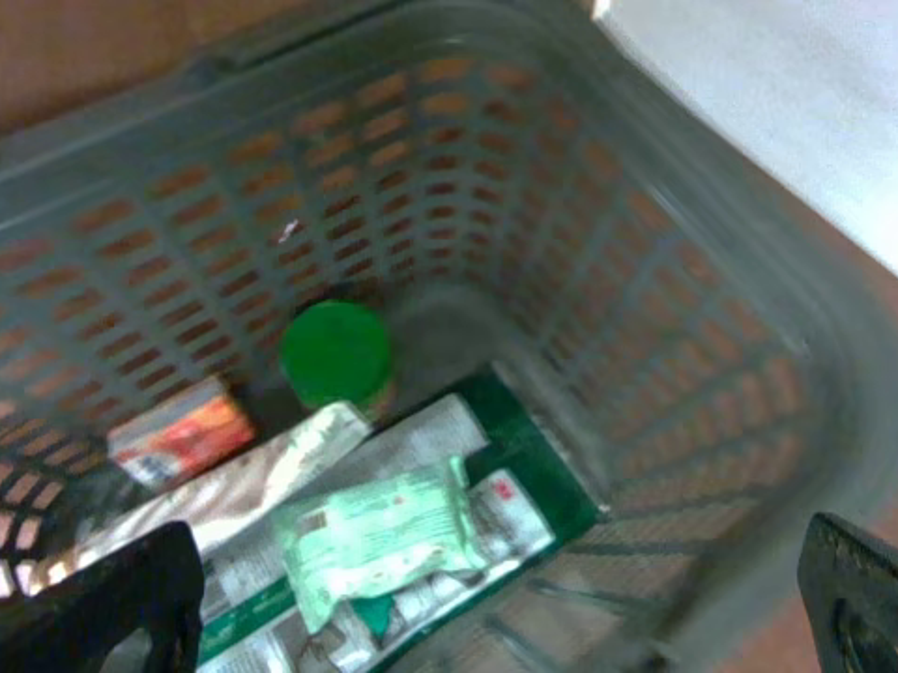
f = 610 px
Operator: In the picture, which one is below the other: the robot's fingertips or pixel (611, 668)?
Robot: pixel (611, 668)
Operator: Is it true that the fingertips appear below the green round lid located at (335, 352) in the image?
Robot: yes
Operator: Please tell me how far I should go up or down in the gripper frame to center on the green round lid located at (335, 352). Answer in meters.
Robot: down: 0.111 meters
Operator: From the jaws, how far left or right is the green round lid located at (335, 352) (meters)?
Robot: left: 0.110 meters
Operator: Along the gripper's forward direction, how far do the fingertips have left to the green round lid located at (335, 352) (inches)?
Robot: 11.1 inches
